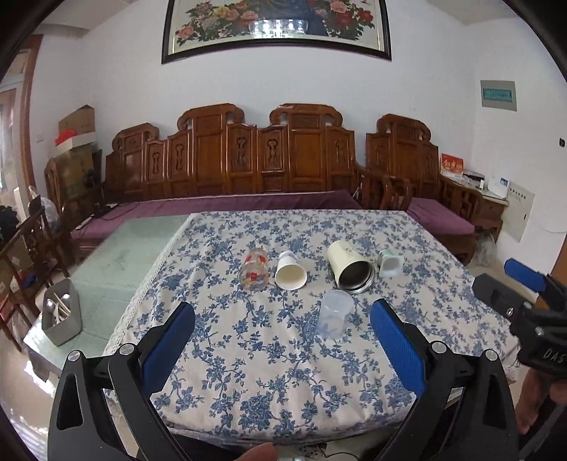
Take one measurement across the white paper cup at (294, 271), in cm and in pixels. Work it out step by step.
True size ≈ 6.9 cm
Endpoints: (277, 268), (306, 274)
Apparent size = sqrt((306 - 277)^2 + (274 - 268)^2) = 30 px
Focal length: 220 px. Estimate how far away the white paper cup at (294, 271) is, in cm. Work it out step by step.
Distance = focal length * true size / apparent size = 220 * 6.9 / 30 = 50.6 cm
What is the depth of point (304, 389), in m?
0.284
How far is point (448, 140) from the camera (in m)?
1.369
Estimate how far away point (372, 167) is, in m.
1.471
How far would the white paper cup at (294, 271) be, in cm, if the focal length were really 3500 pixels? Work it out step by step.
Distance = focal length * true size / apparent size = 3500 * 6.9 / 30 = 805.0 cm
